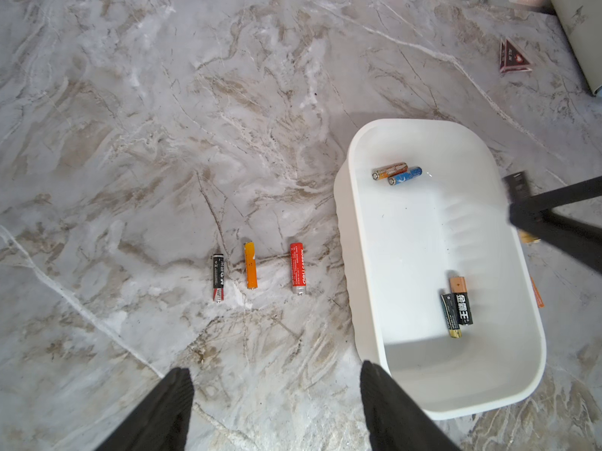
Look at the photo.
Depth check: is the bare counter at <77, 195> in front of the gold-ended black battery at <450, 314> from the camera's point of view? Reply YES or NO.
YES
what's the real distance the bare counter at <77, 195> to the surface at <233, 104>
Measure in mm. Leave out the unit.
181
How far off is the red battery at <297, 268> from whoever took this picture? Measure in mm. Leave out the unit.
250
